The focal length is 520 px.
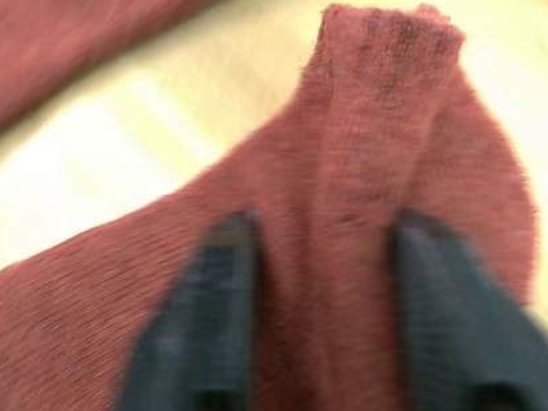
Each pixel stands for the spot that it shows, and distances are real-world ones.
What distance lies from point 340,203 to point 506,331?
34mm

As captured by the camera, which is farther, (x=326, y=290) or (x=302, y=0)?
(x=302, y=0)

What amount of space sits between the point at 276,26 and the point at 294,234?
5.4 centimetres

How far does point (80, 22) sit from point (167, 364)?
3.38 inches

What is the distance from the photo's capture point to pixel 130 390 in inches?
2.52

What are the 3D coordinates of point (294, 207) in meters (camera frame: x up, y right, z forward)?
(0.000, 0.004, 0.096)

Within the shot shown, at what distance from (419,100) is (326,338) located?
0.150ft

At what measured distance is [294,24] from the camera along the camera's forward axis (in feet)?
0.394

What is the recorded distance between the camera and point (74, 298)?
9.3 cm

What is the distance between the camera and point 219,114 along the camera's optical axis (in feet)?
0.376

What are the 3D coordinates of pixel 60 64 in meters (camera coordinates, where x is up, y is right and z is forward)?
(0.032, -0.048, 0.114)

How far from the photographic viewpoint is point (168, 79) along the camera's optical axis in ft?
0.383

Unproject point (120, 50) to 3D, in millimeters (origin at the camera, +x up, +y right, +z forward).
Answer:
(36, -35, 118)

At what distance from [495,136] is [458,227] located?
0.068 feet

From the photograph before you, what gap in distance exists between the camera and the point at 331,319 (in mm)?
86

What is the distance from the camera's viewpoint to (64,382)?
0.091 metres

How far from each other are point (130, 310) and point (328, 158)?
45 millimetres

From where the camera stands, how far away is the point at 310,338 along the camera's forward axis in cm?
8.7

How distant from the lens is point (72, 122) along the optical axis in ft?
0.377
